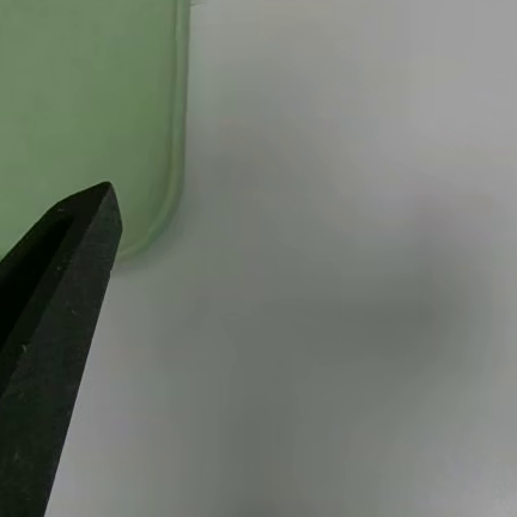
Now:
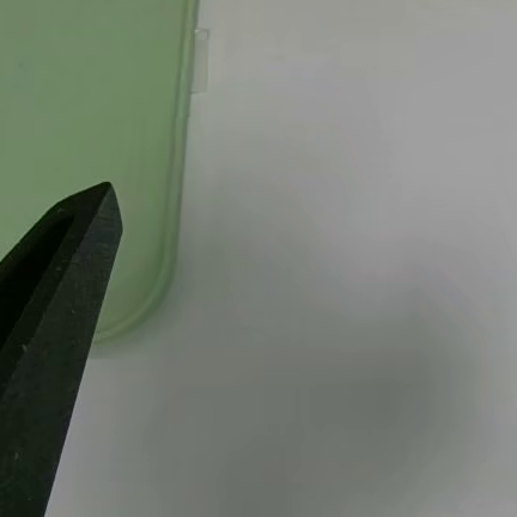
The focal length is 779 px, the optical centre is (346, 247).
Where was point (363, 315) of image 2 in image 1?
[369, 242]
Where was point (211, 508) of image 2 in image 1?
[221, 433]
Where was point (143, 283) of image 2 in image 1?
[146, 211]
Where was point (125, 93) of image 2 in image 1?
[121, 15]
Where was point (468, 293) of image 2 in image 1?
[476, 219]
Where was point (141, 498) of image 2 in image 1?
[152, 424]
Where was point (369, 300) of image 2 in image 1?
[375, 227]
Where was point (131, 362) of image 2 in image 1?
[137, 291]
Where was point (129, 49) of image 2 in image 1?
out of view
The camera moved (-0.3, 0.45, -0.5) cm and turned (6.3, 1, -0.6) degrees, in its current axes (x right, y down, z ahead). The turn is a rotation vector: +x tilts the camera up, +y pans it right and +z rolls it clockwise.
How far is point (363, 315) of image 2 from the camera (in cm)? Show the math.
Match in image 1: (369, 242)
Lens distortion: small
Corrected for the turn = (369, 242) rotated by (-6.3, -1, 0.6) degrees = (355, 328)
Disparity in y = 328 - 315 = 13 px
Pixels from centre = 328 - 247 = 81 px
Depth = (focal length * move down - pixels from centre * move ahead) / disparity = (779 * 0.45 - 81 * (-0.5)) / 13 = (350.55 - (-40.5)) / 13 = 391.05 / 13 = 30.1 cm
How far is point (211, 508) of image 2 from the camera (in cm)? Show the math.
Match in image 1: (221, 433)
Lens distortion: small
Corrected for the turn = (221, 433) rotated by (-6.3, -1, 0.6) degrees = (200, 526)
Disparity in y = 526 - 508 = 18 px
Pixels from centre = 526 - 247 = 279 px
Depth = (focal length * move down - pixels from centre * move ahead) / disparity = (779 * 0.45 - 279 * (-0.5)) / 18 = (350.55 - (-139.5)) / 18 = 490.05 / 18 = 27.2 cm
